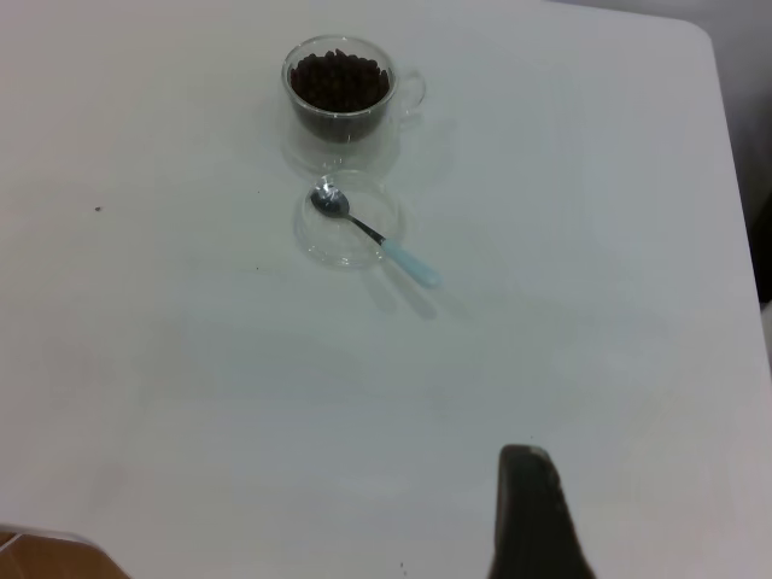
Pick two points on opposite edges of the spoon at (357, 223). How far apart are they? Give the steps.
Real span ≈ 12.6 cm
Opposite edges: (314, 187), (431, 287)
Span in pixels = √((431 − 314)² + (287 − 187)²) = 154 px
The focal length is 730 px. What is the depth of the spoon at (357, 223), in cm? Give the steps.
Depth = focal length × real span / span in pixels = 730 × 12.6 / 154 = 59.7 cm
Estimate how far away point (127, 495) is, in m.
0.451
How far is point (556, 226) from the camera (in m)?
0.582
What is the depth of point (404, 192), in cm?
59.2
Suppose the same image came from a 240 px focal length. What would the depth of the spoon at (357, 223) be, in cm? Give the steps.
Depth = focal length × real span / span in pixels = 240 × 12.6 / 154 = 19.6 cm
